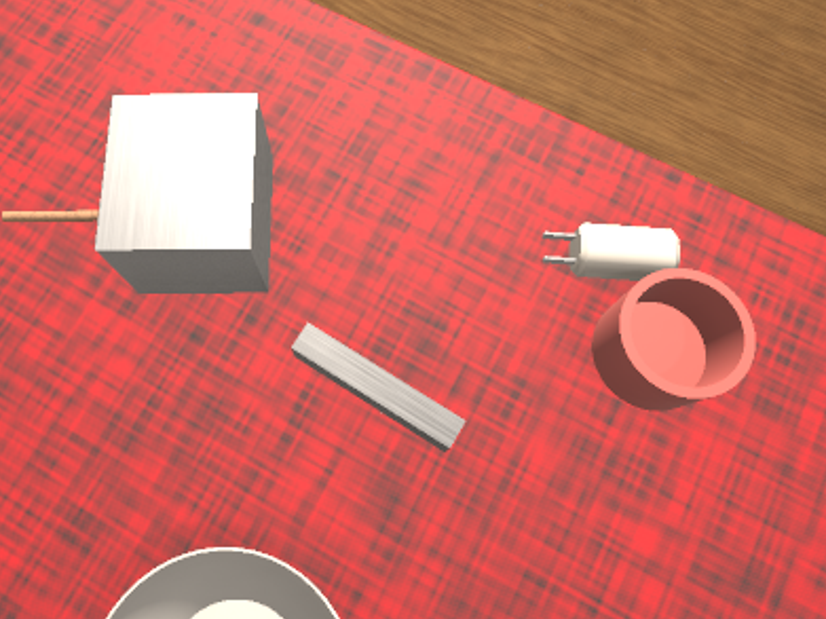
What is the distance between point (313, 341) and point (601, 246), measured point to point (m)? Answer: 0.143
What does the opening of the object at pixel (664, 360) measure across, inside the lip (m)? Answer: 0.048
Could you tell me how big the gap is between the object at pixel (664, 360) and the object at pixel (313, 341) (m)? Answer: 0.072
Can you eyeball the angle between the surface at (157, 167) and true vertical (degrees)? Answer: 90
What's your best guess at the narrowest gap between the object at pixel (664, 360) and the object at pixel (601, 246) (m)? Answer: 0.005
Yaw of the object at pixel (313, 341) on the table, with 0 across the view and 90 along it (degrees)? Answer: 31
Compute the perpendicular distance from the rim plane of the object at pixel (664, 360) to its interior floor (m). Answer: 0.039
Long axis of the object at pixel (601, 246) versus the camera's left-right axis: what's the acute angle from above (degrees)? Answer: 3
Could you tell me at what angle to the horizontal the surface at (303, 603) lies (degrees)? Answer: 59
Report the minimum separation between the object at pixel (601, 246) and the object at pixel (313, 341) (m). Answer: 0.089
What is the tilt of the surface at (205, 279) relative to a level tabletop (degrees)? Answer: 90
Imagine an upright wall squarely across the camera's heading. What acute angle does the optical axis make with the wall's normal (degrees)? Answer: 75
